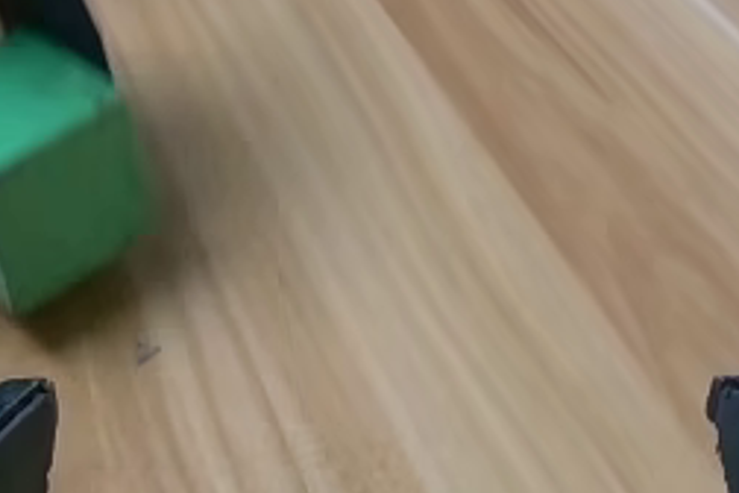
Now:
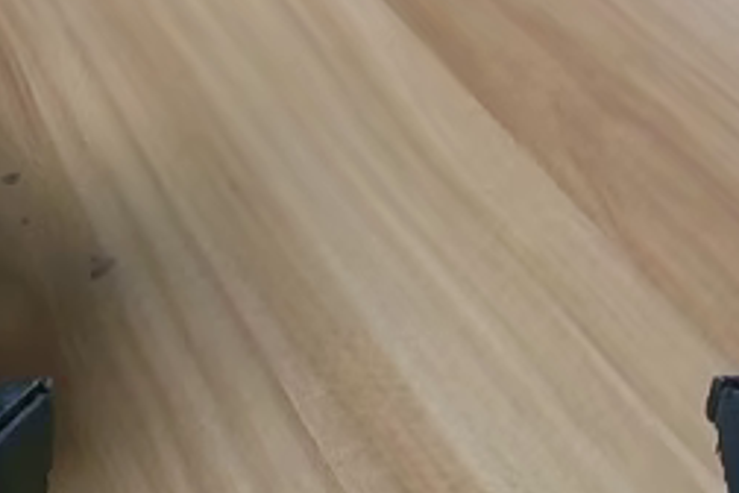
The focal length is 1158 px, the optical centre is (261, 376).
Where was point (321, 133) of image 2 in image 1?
[375, 236]
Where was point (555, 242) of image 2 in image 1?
[598, 377]
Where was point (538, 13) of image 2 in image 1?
[602, 131]
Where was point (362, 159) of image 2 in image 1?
[413, 269]
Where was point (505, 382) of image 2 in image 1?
out of view
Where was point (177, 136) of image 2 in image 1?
[233, 223]
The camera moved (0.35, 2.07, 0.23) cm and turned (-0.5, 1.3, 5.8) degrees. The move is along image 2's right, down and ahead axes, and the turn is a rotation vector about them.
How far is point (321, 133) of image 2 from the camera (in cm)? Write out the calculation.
Match in image 1: (375, 236)
Lens distortion: small
Without the rotation = (375, 236) rotated by (0.5, -1.3, -5.8) degrees = (333, 217)
Parallax in y = 217 - 133 = 84 px
Pixels from centre = 217 - 376 = -159 px
Depth = (focal length * move down - pixels from centre * move ahead) / parallax = (1158 * 2.07 - (-159) * 0.23) / 84 = (2397.06 - (-36.57)) / 84 = 2433.63 / 84 = 29.0 cm
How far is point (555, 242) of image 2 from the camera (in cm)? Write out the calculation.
Match in image 1: (598, 377)
Lens distortion: small
Without the rotation = (598, 377) rotated by (0.5, -1.3, -5.8) degrees = (568, 334)
Parallax in y = 334 - 242 = 92 px
Pixels from centre = 334 - 376 = -42 px
Depth = (focal length * move down - pixels from centre * move ahead) / parallax = (1158 * 2.07 - (-42) * 0.23) / 92 = (2397.06 - (-9.66)) / 92 = 2406.72 / 92 = 26.2 cm
